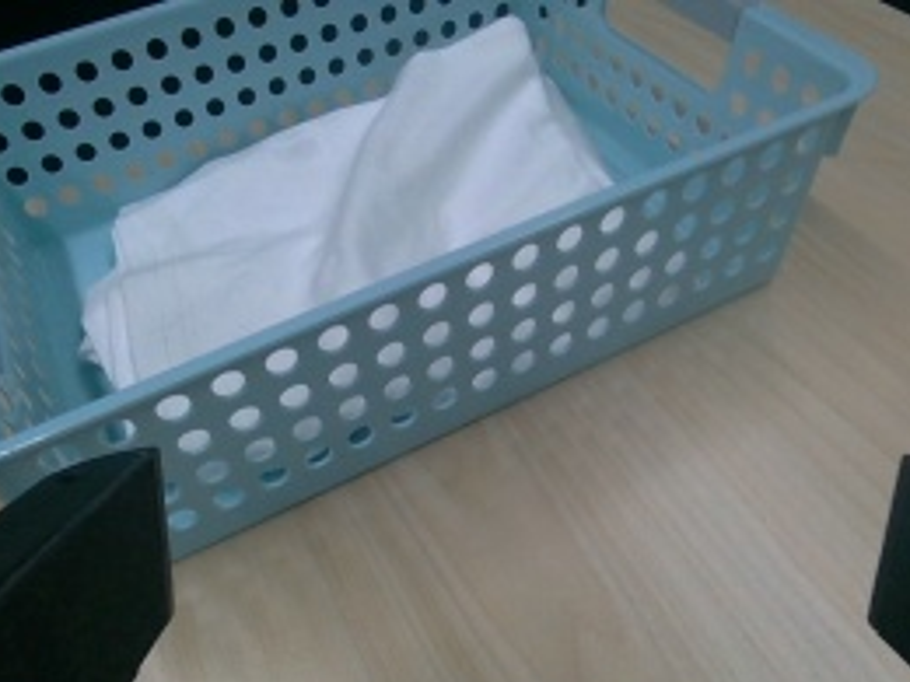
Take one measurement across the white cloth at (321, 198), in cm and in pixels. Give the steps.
Real size ≈ 22.5 cm
Endpoints: (86, 297), (557, 101)
Size in the image = sqrt((557 - 86)^2 + (297 - 101)^2) = 510 px
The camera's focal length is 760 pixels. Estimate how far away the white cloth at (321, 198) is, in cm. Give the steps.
Depth = focal length * real size / size in the image = 760 * 22.5 / 510 = 33.5 cm
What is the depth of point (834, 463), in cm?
25.2
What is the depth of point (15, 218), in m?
0.33
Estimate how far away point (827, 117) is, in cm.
23.2
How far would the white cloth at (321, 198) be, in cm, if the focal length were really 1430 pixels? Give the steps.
Depth = focal length * real size / size in the image = 1430 * 22.5 / 510 = 63.1 cm
